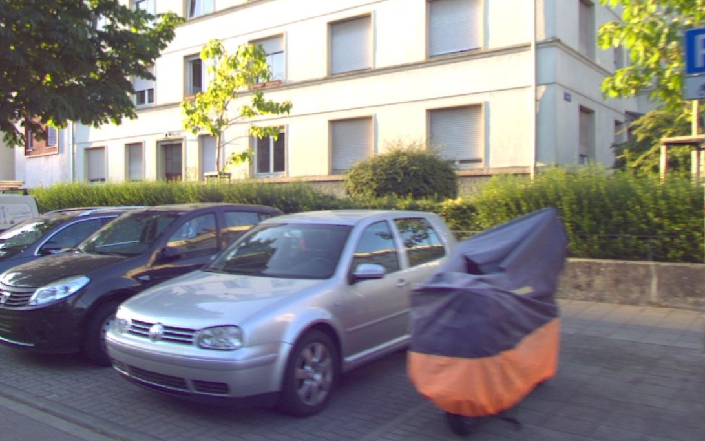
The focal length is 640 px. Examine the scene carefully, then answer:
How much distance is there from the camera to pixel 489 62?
17398 millimetres

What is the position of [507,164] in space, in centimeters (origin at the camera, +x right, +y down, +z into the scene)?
(392, -140, 1723)

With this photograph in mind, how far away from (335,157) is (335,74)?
255cm

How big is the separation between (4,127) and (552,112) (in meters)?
12.6

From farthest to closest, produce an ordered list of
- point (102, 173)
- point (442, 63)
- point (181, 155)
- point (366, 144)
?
point (102, 173) → point (181, 155) → point (366, 144) → point (442, 63)

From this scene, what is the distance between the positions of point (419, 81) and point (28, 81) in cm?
1168

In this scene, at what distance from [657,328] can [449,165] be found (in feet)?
28.4

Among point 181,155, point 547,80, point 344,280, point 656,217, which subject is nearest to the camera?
point 344,280

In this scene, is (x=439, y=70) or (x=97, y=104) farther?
(x=439, y=70)

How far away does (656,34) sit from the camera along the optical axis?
9.97 meters

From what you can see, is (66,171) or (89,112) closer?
(89,112)

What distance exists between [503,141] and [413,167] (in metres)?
3.28

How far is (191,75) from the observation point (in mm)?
24213

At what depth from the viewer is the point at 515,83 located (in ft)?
56.0

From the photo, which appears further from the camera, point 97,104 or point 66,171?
point 66,171

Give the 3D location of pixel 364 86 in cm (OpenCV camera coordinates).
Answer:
(35, -391, 1950)

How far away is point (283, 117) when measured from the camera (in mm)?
21228

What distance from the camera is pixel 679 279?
8.83 metres

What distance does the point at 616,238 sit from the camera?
9.35 m

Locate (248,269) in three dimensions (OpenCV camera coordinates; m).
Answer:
(-0.91, 0.42, 5.59)

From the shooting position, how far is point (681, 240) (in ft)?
29.4

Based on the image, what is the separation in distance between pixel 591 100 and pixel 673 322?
1231cm

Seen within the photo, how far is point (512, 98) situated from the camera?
17103 millimetres
